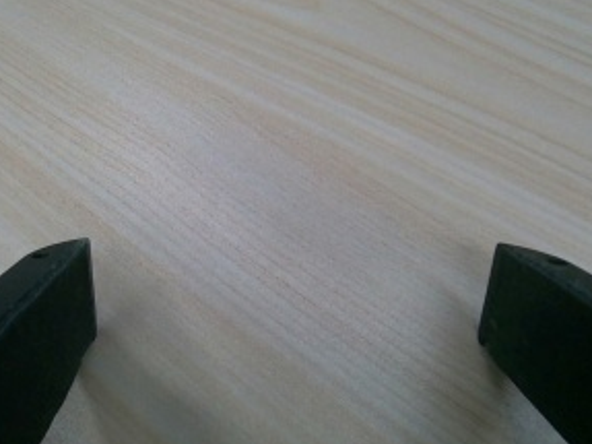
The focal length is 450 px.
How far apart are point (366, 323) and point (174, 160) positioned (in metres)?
0.065

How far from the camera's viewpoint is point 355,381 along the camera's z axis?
0.097 metres

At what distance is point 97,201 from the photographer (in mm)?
112

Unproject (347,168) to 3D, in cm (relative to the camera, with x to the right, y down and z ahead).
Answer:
(1.4, -1.4, 12.4)

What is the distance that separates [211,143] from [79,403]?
73 millimetres

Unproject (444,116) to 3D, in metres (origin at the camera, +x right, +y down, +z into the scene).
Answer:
(0.043, -0.031, 0.136)

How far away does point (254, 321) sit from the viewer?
0.333 feet

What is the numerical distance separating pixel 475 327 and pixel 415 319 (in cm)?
1.3

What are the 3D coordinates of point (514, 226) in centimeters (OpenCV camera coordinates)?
(5.5, 0.1, 12.0)

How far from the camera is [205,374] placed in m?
0.094

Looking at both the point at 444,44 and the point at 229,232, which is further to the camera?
the point at 444,44

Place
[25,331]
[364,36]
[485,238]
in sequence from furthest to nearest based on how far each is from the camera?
[364,36] > [485,238] > [25,331]

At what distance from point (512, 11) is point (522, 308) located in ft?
0.405

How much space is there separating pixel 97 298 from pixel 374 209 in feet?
0.235

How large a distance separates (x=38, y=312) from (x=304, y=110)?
0.094 m

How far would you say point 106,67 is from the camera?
13.5 centimetres

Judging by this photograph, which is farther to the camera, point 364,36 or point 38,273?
point 364,36

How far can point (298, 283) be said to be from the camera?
0.107 metres

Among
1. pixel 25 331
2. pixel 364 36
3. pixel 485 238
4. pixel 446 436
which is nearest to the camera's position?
pixel 25 331

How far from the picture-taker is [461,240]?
11.7cm

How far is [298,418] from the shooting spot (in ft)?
0.304

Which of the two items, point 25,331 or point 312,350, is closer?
point 25,331

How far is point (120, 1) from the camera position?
15.0cm
